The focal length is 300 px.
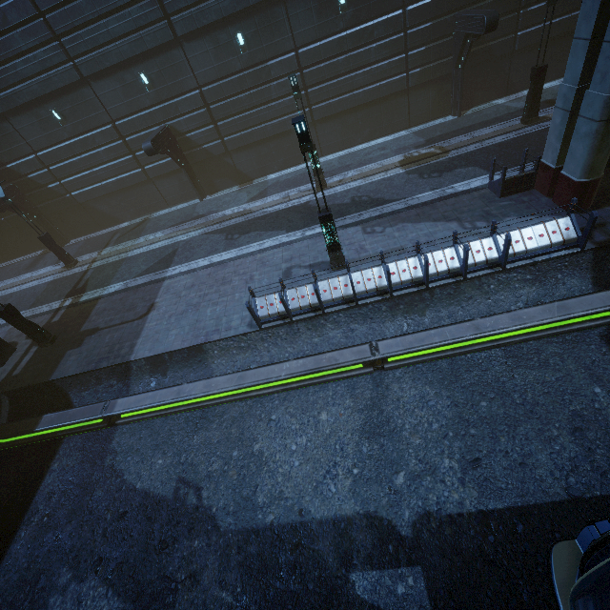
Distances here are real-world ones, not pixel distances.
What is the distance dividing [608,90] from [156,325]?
1684 cm

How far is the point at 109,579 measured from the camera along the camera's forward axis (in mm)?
7992

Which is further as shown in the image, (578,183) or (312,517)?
(578,183)

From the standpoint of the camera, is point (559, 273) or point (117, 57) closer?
point (559, 273)

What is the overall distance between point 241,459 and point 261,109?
19414 mm

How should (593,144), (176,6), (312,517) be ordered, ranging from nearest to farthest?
(312,517), (593,144), (176,6)

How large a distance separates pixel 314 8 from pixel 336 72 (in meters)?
3.05

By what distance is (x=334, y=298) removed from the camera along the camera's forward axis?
1077 cm

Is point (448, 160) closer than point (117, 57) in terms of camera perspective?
Yes

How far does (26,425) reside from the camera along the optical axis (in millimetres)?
11828

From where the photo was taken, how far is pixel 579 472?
6.77 metres

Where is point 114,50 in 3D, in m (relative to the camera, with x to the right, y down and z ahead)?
(-10.37, -13.86, 16.64)

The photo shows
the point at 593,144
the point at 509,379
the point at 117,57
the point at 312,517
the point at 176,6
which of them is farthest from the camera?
the point at 117,57

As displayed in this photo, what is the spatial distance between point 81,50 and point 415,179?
1925 cm

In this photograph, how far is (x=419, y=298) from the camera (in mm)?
10406

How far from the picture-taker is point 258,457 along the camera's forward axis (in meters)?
9.09

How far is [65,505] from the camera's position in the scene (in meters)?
9.82

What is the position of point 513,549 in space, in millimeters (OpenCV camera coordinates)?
(4260, 5000, 6238)

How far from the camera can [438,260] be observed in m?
10.2

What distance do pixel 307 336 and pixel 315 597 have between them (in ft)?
22.5

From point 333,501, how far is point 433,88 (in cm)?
2258

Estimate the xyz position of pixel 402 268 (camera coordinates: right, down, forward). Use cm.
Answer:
(334, -125, 1043)

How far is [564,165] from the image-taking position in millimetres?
10289
